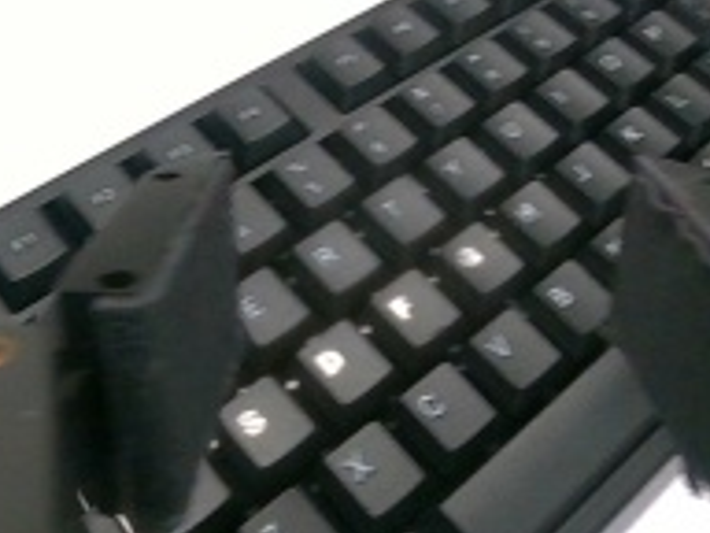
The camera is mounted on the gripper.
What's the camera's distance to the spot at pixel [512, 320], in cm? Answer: 16.1 centimetres
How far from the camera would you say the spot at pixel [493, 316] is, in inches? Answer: 6.6 inches
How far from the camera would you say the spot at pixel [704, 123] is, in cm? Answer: 19.7 centimetres
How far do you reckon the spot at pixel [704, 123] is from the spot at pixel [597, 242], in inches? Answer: 2.0 inches
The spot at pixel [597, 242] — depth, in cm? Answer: 17.4 centimetres
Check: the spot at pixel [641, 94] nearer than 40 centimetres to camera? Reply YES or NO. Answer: YES
